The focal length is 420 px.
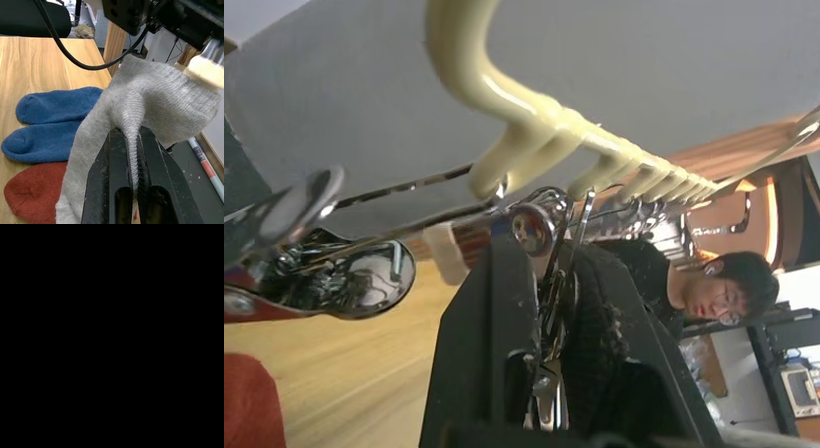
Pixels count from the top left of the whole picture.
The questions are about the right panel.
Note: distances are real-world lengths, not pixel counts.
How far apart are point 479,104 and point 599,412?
0.058 metres

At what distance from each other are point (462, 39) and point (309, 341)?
30.4 centimetres

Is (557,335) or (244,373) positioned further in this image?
(244,373)

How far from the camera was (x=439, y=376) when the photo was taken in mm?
61

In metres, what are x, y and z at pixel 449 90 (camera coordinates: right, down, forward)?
(-0.014, -0.026, 0.080)

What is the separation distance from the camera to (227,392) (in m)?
0.239

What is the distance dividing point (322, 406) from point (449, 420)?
0.289 m

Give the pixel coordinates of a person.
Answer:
(719,284)

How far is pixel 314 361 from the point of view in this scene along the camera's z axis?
0.300m

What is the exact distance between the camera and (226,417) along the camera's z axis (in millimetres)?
234

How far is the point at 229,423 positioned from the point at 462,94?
0.872 feet

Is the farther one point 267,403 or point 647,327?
point 267,403

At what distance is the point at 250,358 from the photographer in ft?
0.845

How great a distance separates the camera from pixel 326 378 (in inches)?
11.99

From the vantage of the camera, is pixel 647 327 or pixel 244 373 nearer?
pixel 647 327

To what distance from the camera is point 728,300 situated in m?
0.996

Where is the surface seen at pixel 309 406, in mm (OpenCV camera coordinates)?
(-151, 129, 283)

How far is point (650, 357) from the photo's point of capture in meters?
0.063
